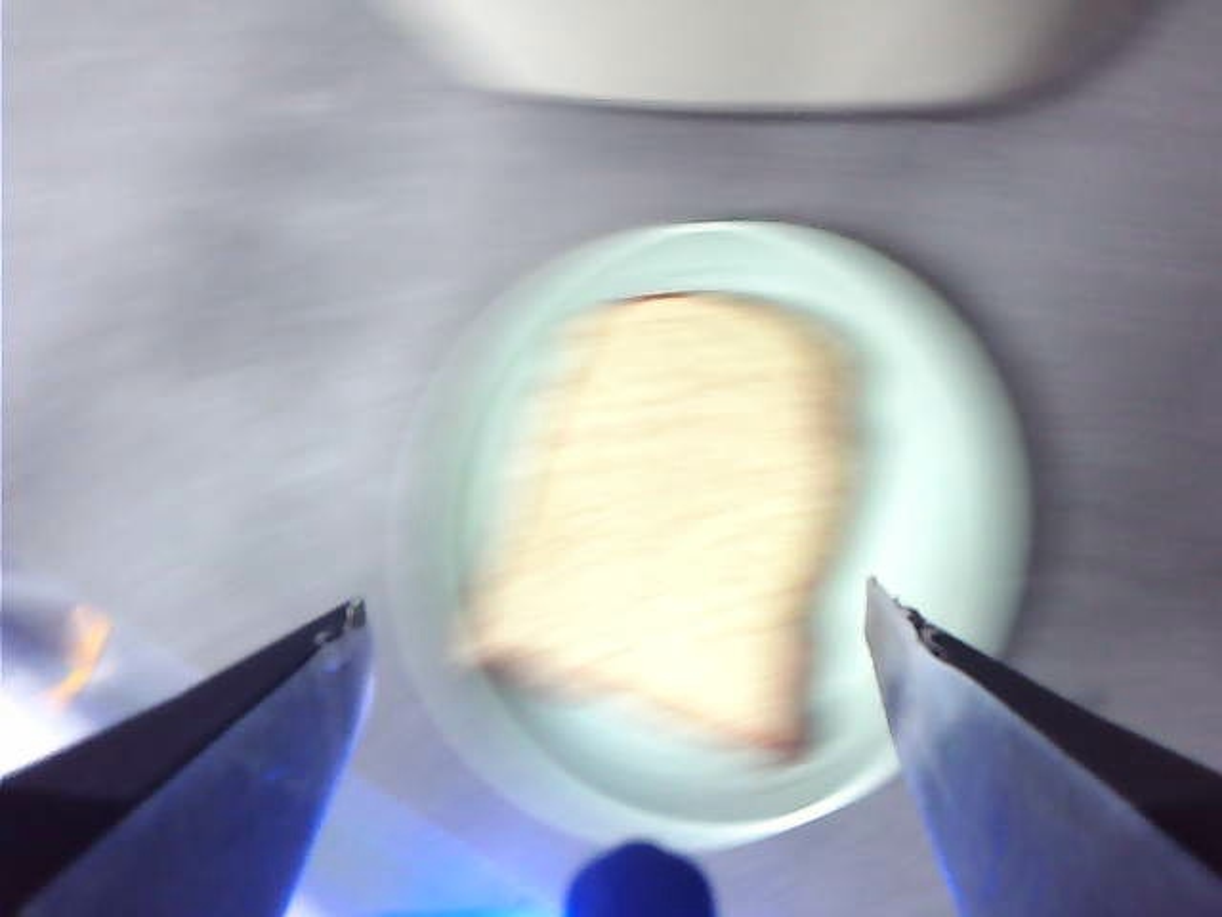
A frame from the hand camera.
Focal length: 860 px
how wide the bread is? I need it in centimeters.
10.9
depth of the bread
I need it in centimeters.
27.1
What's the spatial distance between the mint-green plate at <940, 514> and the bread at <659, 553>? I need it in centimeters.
8.5
